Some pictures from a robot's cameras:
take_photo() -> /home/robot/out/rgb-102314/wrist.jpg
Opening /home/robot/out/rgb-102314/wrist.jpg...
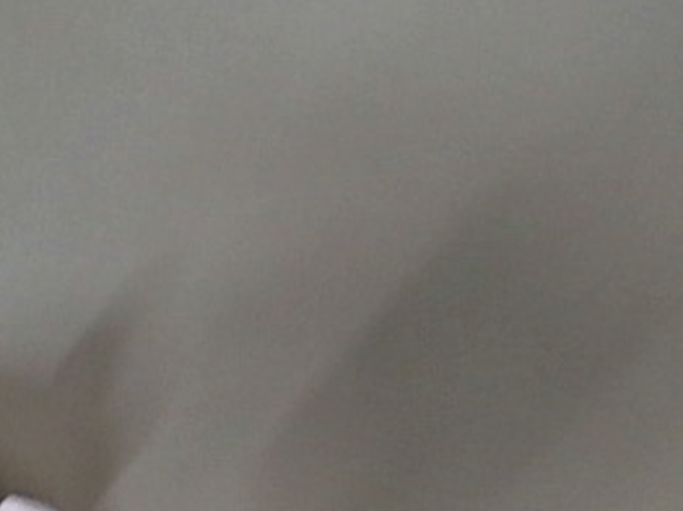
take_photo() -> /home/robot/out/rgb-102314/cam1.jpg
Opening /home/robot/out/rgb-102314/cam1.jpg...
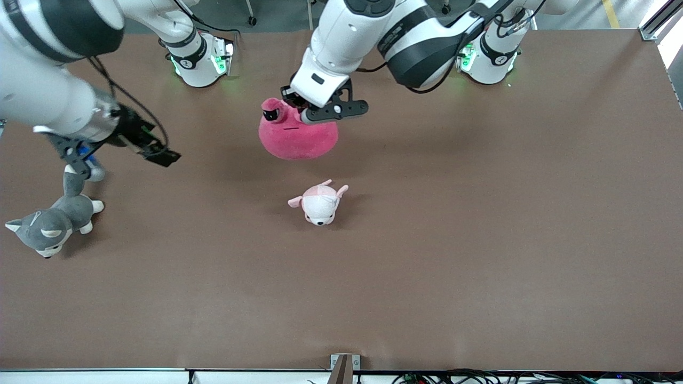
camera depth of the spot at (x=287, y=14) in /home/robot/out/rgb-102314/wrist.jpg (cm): 50.5
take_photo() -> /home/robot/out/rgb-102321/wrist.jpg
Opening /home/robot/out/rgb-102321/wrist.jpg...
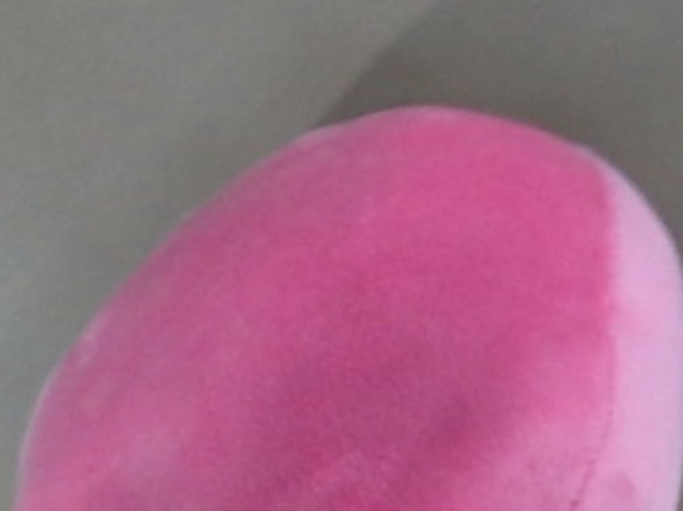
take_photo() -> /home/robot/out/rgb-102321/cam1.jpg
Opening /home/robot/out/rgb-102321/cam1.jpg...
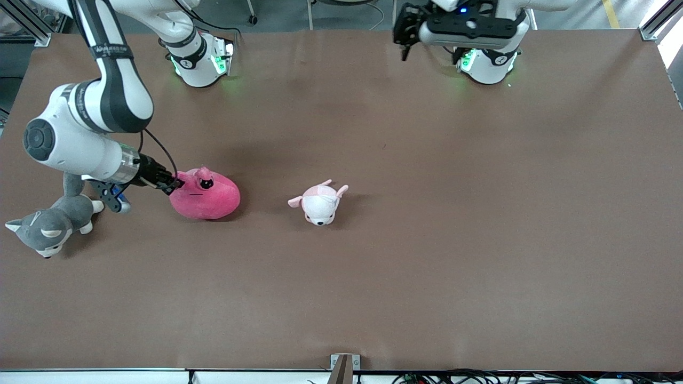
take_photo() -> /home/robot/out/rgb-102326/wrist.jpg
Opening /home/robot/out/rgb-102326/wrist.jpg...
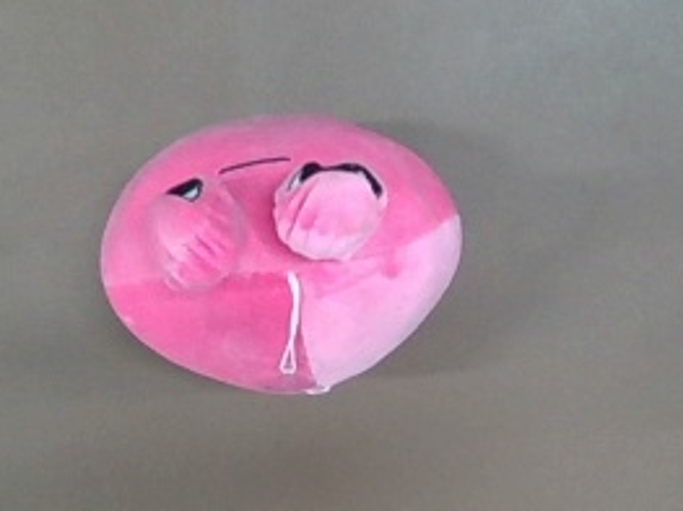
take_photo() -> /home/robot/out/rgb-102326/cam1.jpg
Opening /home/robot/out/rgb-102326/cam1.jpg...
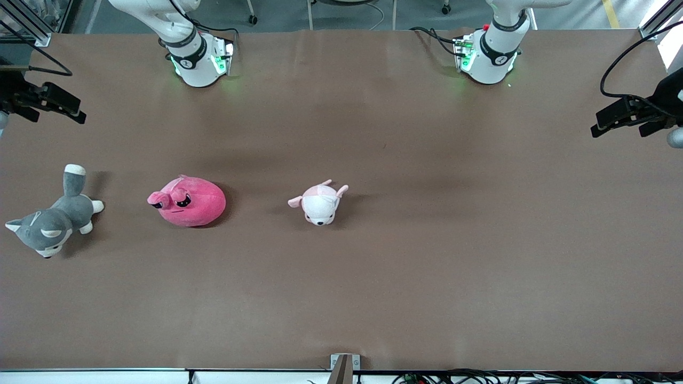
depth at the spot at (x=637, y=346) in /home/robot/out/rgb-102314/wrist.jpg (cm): 56.3
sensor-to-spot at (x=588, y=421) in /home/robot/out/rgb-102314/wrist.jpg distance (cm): 57.7
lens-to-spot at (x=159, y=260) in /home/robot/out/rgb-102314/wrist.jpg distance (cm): 54.1
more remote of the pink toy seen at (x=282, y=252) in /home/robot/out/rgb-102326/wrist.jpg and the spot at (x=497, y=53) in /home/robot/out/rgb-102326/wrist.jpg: spot at (x=497, y=53) in /home/robot/out/rgb-102326/wrist.jpg
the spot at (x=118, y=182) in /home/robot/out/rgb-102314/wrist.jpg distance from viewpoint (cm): 52.8
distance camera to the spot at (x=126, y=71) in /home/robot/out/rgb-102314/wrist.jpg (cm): 51.2
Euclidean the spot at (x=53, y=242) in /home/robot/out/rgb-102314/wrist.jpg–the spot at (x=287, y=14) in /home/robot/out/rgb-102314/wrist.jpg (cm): 16.9
